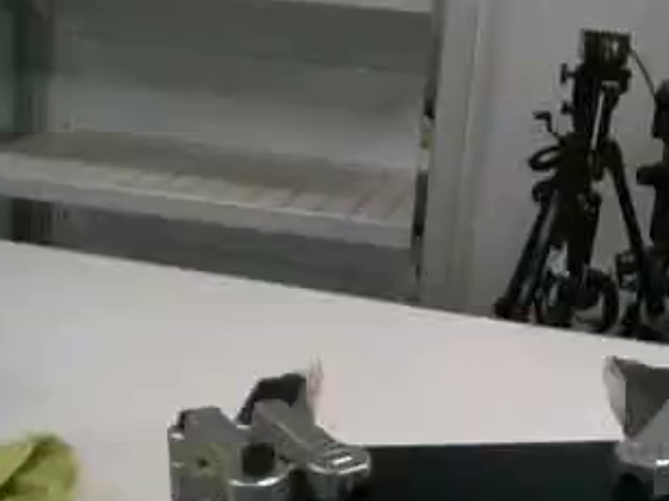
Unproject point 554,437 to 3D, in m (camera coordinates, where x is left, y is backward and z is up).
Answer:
(-0.149, -0.473, -0.127)

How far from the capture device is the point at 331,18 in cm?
146.2

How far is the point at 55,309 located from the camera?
0.638m

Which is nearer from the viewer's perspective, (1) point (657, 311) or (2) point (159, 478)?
(2) point (159, 478)

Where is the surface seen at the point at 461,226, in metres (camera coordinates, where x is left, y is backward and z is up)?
(-0.284, -1.579, 0.053)

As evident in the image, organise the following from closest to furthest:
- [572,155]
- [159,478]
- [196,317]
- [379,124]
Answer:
[159,478] < [196,317] < [572,155] < [379,124]

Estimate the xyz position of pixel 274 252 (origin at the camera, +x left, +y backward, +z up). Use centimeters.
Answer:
(12.2, -160.2, -0.4)

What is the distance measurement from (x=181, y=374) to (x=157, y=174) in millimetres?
916

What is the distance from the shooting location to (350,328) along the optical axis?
2.025ft

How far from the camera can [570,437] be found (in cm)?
47.3

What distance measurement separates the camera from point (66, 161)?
1449mm

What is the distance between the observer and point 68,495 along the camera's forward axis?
40.7 cm

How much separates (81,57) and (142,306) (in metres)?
1.154

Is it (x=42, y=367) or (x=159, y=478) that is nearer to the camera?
(x=159, y=478)

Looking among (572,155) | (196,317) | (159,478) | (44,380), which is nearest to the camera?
(159,478)

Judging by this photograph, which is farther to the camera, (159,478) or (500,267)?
(500,267)

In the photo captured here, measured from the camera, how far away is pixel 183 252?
1655 millimetres

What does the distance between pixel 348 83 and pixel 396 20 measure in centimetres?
16.1

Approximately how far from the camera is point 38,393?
0.517 metres

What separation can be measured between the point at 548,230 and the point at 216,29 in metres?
0.823

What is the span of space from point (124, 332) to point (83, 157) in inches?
38.55

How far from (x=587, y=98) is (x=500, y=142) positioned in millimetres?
436

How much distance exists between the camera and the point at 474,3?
1473 millimetres
